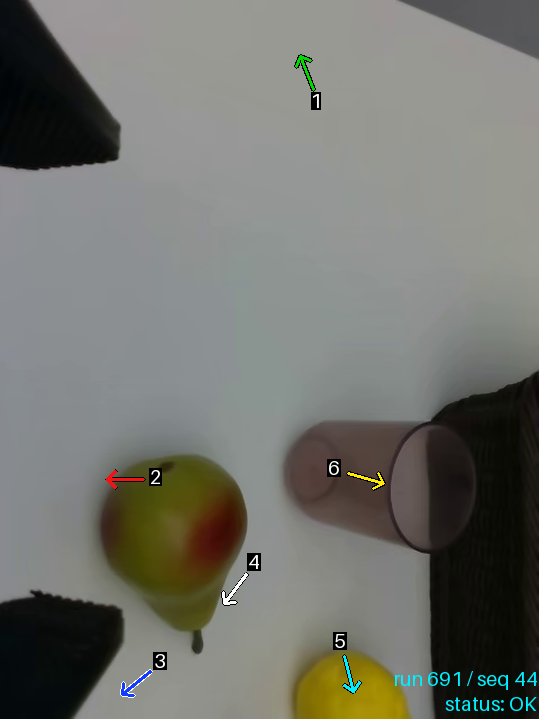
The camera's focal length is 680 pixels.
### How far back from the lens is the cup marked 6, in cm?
30.1 cm

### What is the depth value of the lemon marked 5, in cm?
34.6 cm

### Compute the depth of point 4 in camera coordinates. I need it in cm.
35.1 cm

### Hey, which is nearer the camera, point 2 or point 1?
point 2

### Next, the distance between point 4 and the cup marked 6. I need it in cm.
11.4 cm

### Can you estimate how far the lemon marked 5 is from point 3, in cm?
11.3 cm

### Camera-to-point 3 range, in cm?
32.1 cm

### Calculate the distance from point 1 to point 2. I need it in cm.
25.0 cm

